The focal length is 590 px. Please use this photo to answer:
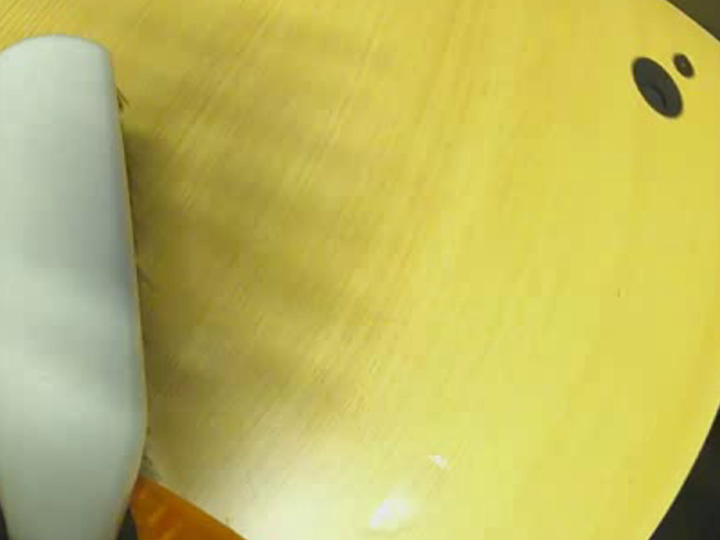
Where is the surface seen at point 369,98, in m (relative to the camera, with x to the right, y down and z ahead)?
(0.012, -0.105, 0.314)

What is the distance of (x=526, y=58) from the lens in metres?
0.357

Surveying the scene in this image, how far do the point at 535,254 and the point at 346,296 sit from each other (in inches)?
4.78

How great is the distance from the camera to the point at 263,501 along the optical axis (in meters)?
0.261

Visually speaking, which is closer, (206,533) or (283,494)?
(206,533)

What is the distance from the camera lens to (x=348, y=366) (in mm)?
283

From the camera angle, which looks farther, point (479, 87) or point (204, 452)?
point (479, 87)

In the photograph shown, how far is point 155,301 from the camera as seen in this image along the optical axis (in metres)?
0.260

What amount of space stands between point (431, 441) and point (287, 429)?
0.079m

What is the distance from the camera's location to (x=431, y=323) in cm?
30.1

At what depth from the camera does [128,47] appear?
279mm

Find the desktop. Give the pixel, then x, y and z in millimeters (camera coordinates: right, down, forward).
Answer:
[375,171], at (10, -57, 306)

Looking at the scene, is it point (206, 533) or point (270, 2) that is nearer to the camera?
point (206, 533)

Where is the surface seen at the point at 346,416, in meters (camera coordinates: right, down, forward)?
(-0.002, 0.080, 0.280)

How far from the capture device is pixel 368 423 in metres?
0.282

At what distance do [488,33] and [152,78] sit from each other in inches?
8.86

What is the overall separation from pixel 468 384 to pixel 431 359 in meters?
0.029

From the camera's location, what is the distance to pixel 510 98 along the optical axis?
34.4cm
